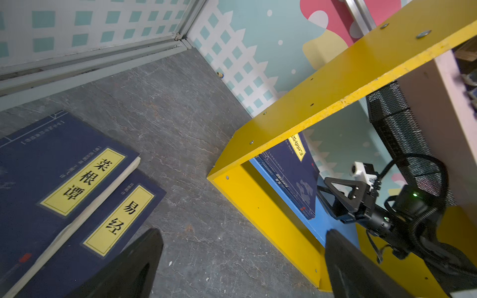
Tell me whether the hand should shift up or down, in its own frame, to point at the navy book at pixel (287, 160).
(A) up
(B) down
(B)
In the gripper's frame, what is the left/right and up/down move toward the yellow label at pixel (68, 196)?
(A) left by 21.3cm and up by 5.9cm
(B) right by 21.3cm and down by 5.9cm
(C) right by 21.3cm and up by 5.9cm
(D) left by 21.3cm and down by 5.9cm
(D)
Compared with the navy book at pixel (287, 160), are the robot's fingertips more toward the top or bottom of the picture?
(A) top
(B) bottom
(B)
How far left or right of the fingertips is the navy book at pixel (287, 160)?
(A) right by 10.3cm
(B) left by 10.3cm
(A)
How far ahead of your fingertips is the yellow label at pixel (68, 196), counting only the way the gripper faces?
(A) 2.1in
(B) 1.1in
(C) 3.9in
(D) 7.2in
(C)
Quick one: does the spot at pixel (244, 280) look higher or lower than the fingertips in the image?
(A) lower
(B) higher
(A)
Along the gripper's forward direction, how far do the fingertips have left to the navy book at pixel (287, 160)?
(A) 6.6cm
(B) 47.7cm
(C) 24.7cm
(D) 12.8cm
(C)
